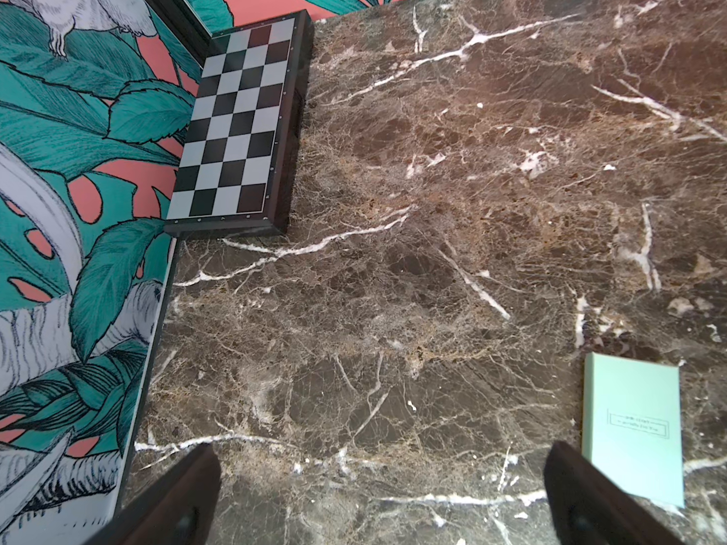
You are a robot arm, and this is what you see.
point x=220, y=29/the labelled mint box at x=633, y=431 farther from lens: point x=220, y=29
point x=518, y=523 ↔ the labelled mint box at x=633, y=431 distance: 4 inches
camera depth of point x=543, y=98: 13 inches
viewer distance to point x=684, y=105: 11 inches
